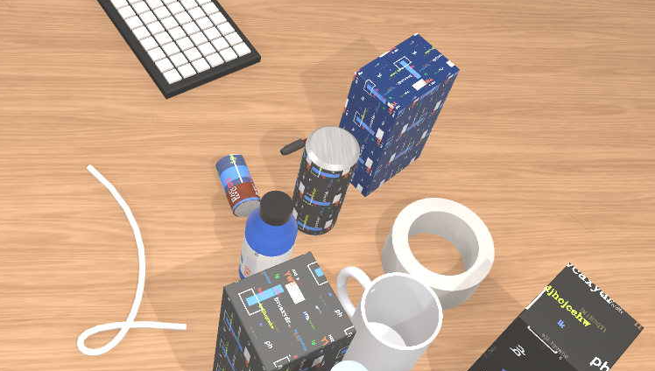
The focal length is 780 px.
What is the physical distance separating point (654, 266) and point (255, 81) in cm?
51.4

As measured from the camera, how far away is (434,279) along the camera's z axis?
2.562ft

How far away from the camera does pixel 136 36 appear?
0.931 meters

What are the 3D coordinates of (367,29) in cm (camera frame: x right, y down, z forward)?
(5.2, -20.6, 102.4)

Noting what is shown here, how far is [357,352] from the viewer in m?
0.712

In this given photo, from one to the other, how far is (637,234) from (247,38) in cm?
52.3

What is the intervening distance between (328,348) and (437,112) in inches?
13.94

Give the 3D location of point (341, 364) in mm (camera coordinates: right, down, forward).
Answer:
(9, 120, 523)

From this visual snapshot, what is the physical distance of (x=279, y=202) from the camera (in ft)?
2.293

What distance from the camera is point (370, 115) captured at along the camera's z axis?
786mm

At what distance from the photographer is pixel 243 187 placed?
0.820m

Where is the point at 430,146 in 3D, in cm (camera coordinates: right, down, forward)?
(12.4, -4.7, 93.5)

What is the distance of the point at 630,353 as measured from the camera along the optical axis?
82.8cm

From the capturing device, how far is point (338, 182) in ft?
2.466

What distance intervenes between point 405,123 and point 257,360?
327 millimetres

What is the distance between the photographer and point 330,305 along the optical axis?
0.583 meters

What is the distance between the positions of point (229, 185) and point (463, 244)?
10.26 inches

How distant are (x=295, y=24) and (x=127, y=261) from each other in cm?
39.4
